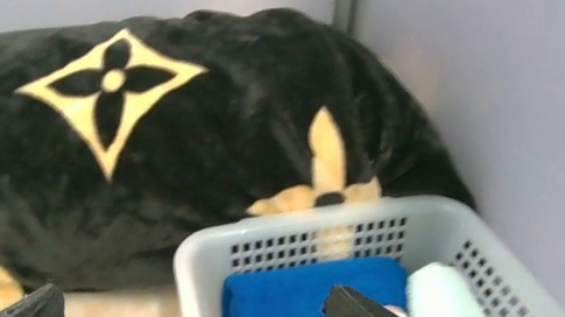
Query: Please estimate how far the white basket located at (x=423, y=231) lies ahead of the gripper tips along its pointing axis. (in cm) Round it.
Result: 21
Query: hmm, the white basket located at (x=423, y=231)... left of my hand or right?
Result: right
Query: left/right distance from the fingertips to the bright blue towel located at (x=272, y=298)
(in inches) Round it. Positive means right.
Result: +2
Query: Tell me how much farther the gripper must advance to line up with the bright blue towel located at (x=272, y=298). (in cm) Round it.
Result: 14
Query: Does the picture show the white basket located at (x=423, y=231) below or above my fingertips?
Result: above
